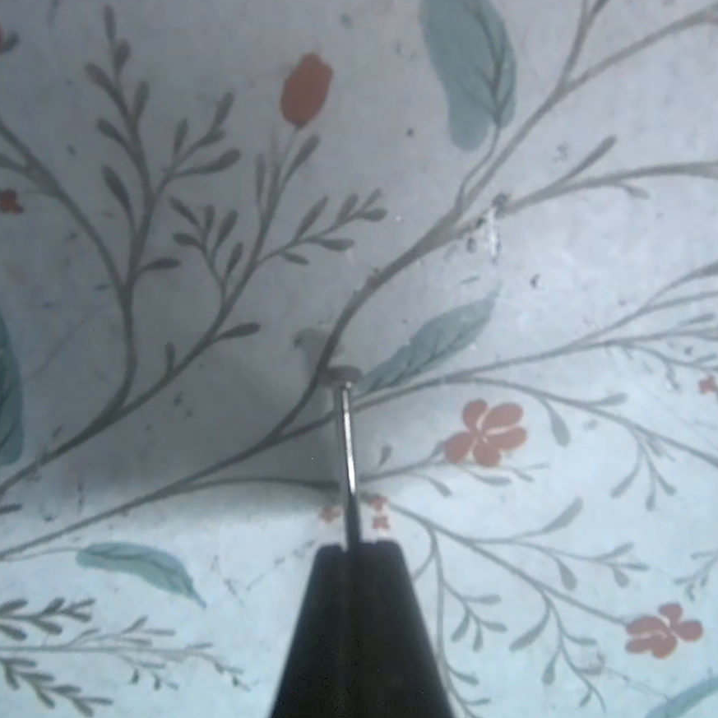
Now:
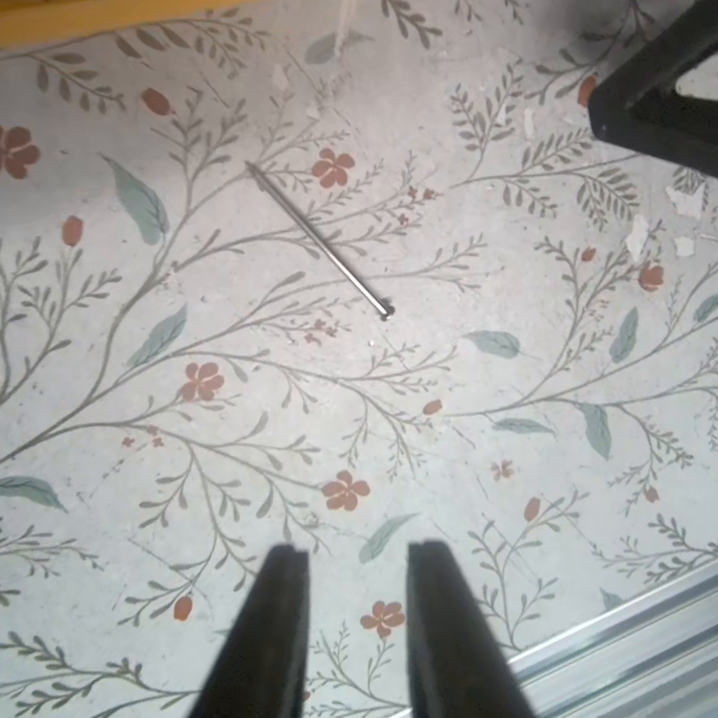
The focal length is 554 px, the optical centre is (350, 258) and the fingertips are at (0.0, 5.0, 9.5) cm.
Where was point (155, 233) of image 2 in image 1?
[481, 124]
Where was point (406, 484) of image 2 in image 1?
out of view
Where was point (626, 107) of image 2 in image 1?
out of view
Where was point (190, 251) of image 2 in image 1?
[541, 178]
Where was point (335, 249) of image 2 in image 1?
out of view
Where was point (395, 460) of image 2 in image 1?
out of view
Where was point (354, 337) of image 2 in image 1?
out of view
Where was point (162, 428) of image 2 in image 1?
[394, 500]
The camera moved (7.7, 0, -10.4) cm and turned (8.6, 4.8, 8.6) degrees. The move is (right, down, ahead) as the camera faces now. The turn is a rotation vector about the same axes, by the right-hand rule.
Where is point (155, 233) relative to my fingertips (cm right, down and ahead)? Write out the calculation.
In image 1: (481, 124)
Lens distortion: small
Without the rotation = (481, 124) rotated by (-8.6, -4.8, -8.6) degrees = (416, 197)
Shift in x = 416 - 155 = 261 px
Pixels from centre = 416 - 350 = 66 px
Depth = (focal length × move right - pixels from centre × move ahead) / shift = (554 × 7.7 - 66 × (-10.4)) / 261 = (4265.8 - (-686.4)) / 261 = 4952.2 / 261 = 19.0 cm
Right of the camera = (x - centre x) × depth / focal length = (155 - 350) × 19.0 / 554 = -6.7 cm
Down from the camera = (y - centre y) × depth / focal length = (233 - 258) × 19.0 / 554 = -0.9 cm
Offset = (right, down, depth) - fingertips = (-6.7, -0.9, 19.0) - (0.0, 5.0, 9.5) = (-6.7, -5.9, 9.5) cm
Between the fingers? no
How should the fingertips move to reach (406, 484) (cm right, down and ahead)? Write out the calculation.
In image 1: out of view, so can't triangulate
Estimated depth ≈ 23.2 cm
Right of the camera ≈ 2.3 cm
Down from the camera ≈ 8.9 cm
Offset = (right, down, depth) - fingertips = (2.3, 8.9, 23.2) - (0.0, 5.0, 9.5) = (2.3, 3.9, 13.7) cm
Between the fingers? no
